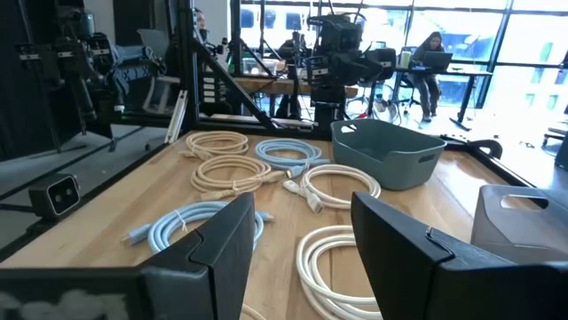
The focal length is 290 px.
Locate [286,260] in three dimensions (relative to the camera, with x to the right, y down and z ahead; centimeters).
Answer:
(0.4, 11.9, 34.0)

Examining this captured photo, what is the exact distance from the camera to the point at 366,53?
0.56m

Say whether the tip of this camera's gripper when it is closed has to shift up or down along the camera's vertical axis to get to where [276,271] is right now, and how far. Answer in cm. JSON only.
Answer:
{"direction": "down", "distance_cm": 10.7}

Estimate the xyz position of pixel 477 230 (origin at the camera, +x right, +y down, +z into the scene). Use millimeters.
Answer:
(246, 90, 363)

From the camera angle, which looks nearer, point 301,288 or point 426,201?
point 301,288

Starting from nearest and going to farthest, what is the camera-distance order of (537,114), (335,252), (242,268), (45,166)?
1. (242,268)
2. (335,252)
3. (45,166)
4. (537,114)

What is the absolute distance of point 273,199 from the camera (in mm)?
471

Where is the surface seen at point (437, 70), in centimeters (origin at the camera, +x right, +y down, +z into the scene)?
(175.6, -101.3, 326.8)

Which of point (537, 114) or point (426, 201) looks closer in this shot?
point (426, 201)

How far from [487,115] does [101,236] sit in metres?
4.48

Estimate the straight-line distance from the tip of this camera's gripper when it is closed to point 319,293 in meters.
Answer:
0.21

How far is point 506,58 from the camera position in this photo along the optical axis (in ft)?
11.31

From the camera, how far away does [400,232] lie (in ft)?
0.24

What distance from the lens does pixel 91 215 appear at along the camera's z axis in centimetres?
40.0

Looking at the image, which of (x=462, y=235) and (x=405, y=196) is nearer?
(x=462, y=235)

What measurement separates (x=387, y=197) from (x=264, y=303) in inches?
11.69

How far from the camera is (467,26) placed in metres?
3.41

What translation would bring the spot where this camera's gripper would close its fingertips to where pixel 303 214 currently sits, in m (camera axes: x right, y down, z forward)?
(0.019, 0.064, 0.324)

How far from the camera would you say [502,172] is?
1.953 feet

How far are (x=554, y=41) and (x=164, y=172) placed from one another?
4525 millimetres

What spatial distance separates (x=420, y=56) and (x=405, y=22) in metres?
0.47

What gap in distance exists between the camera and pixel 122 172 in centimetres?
52.9

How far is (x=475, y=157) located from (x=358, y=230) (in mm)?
745

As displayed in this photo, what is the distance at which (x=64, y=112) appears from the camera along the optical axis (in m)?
2.60

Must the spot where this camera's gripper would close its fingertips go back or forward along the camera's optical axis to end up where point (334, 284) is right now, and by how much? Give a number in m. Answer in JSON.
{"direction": "forward", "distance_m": 0.200}

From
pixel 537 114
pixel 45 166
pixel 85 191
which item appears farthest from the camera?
pixel 537 114

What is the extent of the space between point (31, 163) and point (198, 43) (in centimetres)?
242.6
